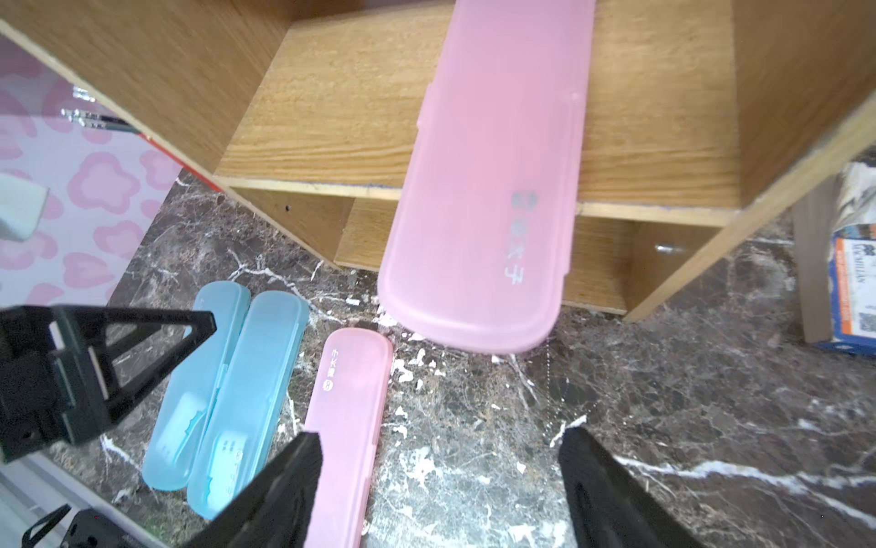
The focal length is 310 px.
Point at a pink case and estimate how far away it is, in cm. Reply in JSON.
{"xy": [479, 248], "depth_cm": 12.2}
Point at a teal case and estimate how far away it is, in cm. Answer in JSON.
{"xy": [235, 446], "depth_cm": 31.5}
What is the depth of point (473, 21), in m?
0.17
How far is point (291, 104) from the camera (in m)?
0.22
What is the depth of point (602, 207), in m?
0.14
